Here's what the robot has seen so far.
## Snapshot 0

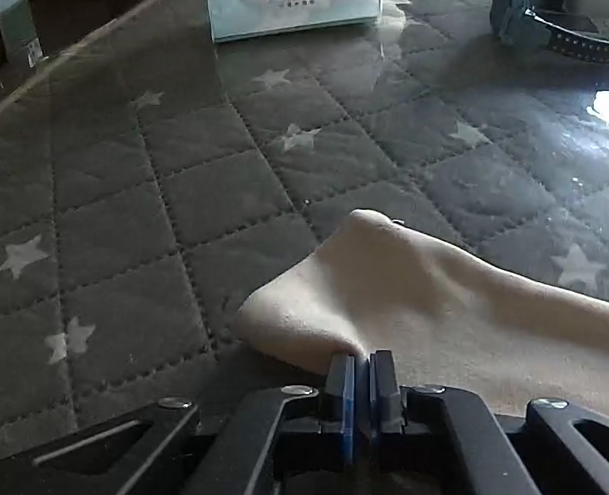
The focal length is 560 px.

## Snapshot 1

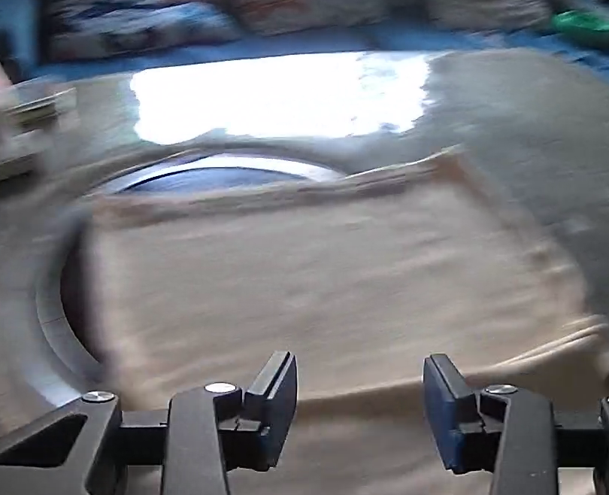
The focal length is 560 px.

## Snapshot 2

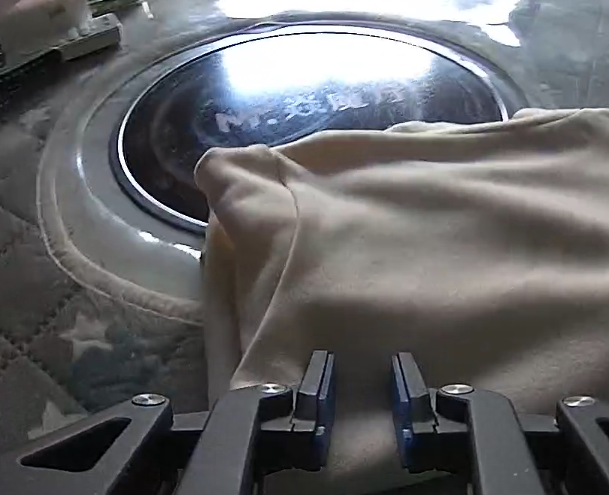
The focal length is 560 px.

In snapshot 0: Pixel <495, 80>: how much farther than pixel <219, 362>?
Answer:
Around 13.1 cm deeper.
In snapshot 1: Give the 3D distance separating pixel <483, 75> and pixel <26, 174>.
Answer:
Straight line: 54.1 cm.
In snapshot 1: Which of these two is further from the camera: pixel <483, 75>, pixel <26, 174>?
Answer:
Pixel <483, 75> is further.
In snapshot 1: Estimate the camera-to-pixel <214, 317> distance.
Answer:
It's about 30.4 cm away.
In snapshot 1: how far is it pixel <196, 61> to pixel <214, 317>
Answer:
Looks like 141.0 cm.
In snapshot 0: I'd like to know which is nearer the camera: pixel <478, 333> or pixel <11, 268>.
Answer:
Pixel <478, 333> is closest.
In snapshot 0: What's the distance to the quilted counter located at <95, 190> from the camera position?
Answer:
The camera is 27.2 cm from the quilted counter located at <95, 190>.
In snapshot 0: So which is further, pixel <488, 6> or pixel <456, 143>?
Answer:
That would be pixel <488, 6>.
